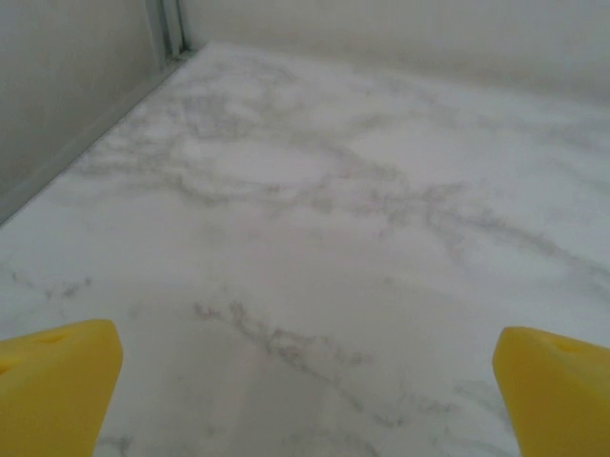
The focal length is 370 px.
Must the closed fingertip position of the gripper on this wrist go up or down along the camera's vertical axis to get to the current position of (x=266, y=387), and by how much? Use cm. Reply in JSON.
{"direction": "down", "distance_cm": 4.7}

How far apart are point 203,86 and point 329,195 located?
0.194 metres

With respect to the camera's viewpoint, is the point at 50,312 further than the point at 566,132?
No

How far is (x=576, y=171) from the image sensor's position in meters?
0.304

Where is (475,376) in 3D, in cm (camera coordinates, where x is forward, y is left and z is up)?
(18.5, -8.6, -7.5)

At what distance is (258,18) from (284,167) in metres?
0.250

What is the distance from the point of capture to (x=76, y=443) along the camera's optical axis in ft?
0.261

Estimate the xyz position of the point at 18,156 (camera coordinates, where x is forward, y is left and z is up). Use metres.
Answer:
(0.281, 0.217, 0.054)

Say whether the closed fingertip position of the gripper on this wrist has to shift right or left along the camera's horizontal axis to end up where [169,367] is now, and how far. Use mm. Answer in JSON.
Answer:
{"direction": "left", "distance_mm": 66}

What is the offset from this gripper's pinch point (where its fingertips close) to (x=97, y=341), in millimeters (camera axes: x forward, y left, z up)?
(-10, 49, 3)

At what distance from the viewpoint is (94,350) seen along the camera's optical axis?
0.085 metres

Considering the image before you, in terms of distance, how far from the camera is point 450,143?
32.3 cm

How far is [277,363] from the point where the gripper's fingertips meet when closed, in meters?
0.098

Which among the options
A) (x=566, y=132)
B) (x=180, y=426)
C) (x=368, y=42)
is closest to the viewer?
(x=180, y=426)

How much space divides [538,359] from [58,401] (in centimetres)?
9.8

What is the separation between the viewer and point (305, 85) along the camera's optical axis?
1.244 feet

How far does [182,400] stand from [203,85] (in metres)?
0.300

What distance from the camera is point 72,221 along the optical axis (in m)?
0.241

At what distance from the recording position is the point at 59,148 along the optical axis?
0.314 meters

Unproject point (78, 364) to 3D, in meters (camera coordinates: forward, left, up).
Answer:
(0.079, 0.048, -0.030)

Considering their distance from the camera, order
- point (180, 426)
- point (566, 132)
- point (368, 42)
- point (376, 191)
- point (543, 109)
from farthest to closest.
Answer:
1. point (368, 42)
2. point (543, 109)
3. point (566, 132)
4. point (376, 191)
5. point (180, 426)

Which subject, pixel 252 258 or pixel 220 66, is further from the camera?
pixel 220 66

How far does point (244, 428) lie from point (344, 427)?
4.5cm

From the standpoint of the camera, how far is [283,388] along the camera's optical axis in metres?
0.176

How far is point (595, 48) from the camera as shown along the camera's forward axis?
0.369 metres

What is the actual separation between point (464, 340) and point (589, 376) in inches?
5.49

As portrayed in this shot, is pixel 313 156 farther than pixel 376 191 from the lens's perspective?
Yes
